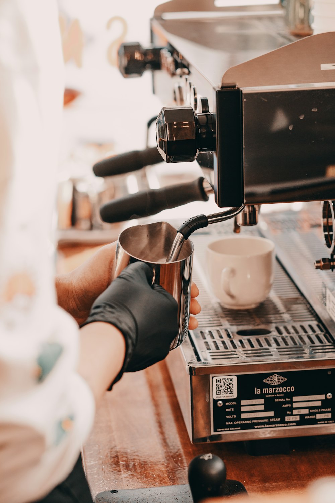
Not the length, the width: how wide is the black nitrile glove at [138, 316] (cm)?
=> 9.8
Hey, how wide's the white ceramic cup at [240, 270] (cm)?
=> 8.9
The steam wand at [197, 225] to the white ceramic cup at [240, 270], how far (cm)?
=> 24.2
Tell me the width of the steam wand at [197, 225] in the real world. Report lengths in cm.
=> 1.4
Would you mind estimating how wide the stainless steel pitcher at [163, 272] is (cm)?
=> 9.0
